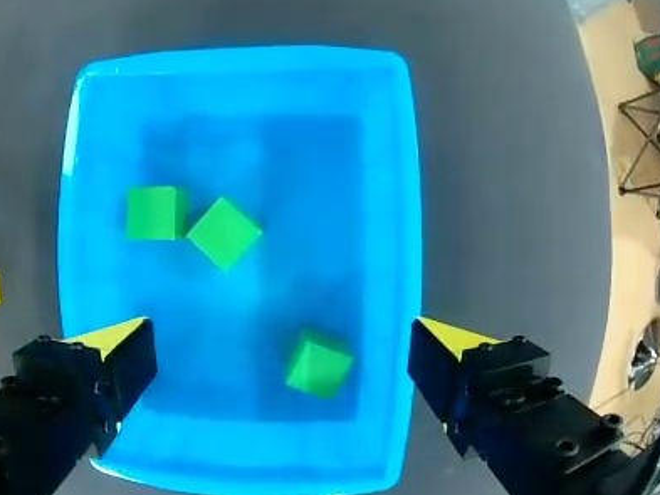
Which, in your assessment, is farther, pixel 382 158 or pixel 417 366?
pixel 382 158

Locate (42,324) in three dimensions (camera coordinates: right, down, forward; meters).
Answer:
(-0.215, 0.069, 0.202)

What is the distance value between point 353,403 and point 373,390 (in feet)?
0.113

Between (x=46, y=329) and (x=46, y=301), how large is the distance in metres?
0.023

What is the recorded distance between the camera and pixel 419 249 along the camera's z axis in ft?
0.503

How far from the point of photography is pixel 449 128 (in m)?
0.229

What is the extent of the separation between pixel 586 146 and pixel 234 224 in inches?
11.71

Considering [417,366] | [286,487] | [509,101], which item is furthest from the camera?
[509,101]

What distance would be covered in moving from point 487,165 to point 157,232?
0.728 ft

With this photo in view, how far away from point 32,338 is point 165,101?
0.215 meters

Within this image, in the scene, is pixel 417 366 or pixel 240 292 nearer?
pixel 417 366

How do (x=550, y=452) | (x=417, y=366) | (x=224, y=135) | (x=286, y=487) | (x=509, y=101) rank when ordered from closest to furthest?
(x=550, y=452) → (x=417, y=366) → (x=286, y=487) → (x=224, y=135) → (x=509, y=101)

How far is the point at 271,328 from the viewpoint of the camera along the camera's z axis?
0.216 metres

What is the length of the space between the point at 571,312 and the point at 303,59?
284 millimetres

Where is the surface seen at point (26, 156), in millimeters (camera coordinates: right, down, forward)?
(-236, -63, 195)

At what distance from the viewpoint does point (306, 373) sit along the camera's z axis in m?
0.187

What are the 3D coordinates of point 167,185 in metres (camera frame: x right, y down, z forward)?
(-0.102, -0.037, 0.204)

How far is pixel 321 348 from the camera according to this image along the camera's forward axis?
0.617 feet

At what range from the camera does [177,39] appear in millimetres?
206

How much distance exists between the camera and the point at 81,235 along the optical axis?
14.7 cm

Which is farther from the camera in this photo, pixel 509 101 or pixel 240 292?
pixel 509 101

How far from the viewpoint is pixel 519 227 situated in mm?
239

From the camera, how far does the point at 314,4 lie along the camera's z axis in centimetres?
21.6
